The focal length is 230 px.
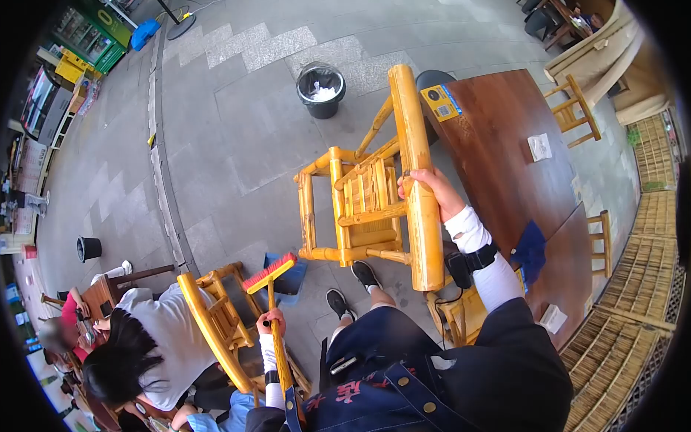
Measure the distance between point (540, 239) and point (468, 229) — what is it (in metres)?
0.60

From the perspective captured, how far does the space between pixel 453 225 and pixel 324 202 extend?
1.20m

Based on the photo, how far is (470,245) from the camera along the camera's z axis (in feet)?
1.17

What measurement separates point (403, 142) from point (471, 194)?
15.76 inches

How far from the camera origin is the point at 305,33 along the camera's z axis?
138.9 cm

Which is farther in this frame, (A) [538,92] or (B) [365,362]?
(A) [538,92]

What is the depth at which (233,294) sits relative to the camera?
139.1cm

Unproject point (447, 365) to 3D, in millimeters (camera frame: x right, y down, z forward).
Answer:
(150, 221, 258)

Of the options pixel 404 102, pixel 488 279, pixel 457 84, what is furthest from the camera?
pixel 457 84

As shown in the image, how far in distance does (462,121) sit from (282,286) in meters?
1.15

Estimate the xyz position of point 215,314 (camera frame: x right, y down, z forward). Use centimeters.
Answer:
(-49.3, 37.3, 70.6)

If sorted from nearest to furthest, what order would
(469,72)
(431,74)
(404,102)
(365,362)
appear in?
(404,102) → (365,362) → (431,74) → (469,72)

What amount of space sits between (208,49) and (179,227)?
1583 millimetres

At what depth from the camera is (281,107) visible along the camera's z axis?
1378mm

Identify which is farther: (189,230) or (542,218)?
(189,230)

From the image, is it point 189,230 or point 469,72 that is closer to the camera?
point 189,230

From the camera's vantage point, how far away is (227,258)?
135.3cm

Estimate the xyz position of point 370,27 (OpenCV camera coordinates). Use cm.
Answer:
(20.2, -151.6, 136.7)

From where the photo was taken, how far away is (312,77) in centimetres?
115.5

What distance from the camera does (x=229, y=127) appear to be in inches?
53.15

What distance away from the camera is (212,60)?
53.51 inches

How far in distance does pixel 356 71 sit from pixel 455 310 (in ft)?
5.43

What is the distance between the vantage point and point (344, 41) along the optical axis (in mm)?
1393
